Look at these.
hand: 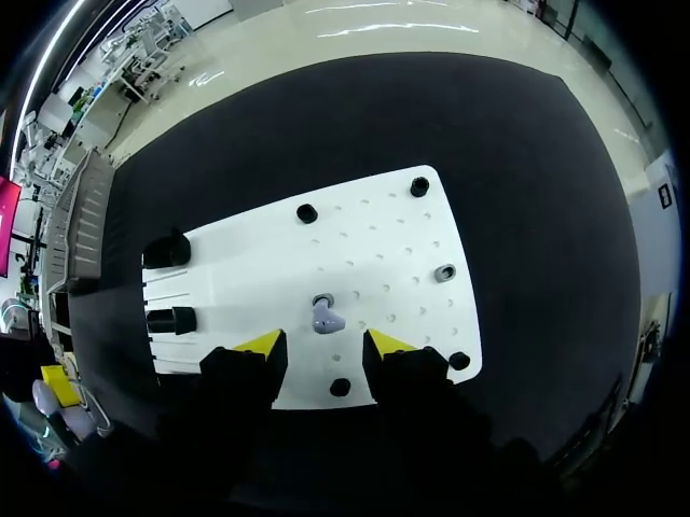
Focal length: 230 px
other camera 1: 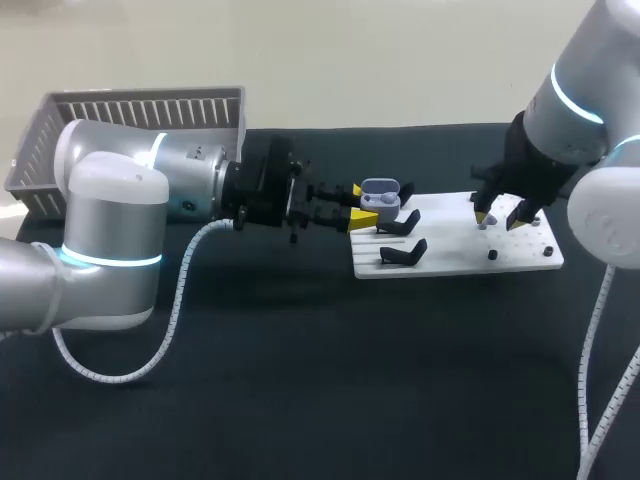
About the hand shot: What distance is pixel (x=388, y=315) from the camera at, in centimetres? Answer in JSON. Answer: {"result_cm": 14.0}
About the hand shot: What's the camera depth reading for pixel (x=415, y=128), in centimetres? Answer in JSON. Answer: {"result_cm": 16.7}
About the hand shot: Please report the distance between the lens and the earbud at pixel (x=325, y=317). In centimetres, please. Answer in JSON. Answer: {"result_cm": 11.7}
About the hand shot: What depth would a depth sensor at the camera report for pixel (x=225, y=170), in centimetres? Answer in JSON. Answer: {"result_cm": 19.3}
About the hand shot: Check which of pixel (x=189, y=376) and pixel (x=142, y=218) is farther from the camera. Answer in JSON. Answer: {"result": "pixel (x=142, y=218)"}
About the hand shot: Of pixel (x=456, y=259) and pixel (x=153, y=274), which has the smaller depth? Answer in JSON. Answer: {"result": "pixel (x=456, y=259)"}
